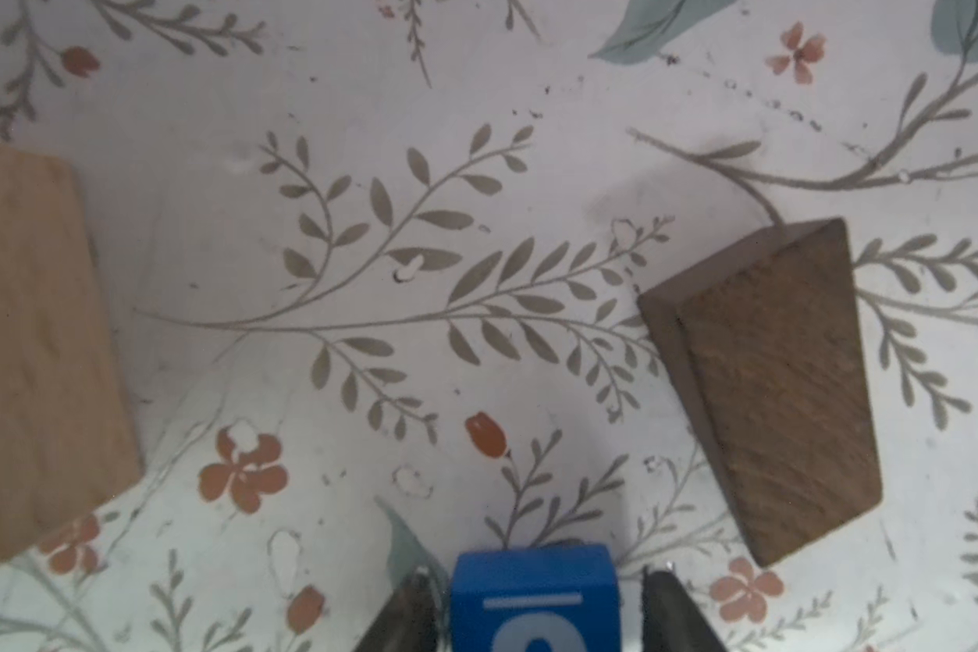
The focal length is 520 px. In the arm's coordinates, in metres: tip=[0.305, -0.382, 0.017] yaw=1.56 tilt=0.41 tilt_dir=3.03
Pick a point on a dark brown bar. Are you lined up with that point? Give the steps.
Dark brown bar: pixel (772, 391)
Going straight down, the gripper lands at: (539, 606)
Gap right in the picture ≈ 0.040 m
Gap up in the picture ≈ 0.036 m
Picture right, in the arm's axes = (cos(yaw), sin(yaw)) = (cos(1.56), sin(1.56)) = (0.011, 1.000)
Picture up, in the arm's axes = (-sin(yaw), cos(yaw)) = (-1.000, 0.011)
Move = gap right × picture right + gap up × picture up = 0.040 × (0.011, 1.000) + 0.036 × (-1.000, 0.011) = (-0.036, 0.040) m
Target = tip + move = (0.305, -0.382) + (-0.036, 0.040) = (0.269, -0.342) m
Distance to move = √((-0.036)² + 0.040²) = 0.054 m
Lined up (within 0.02 m)? 0.054 ≥ 0.02, so no
